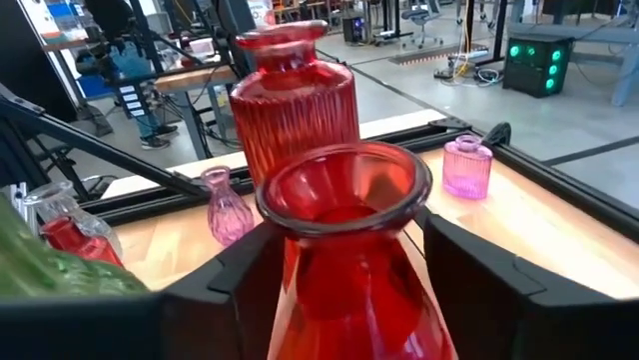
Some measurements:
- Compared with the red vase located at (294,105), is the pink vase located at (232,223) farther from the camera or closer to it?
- Farther.
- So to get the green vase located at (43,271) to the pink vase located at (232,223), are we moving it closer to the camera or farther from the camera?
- Farther.
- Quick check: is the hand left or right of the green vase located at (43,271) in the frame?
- Right.
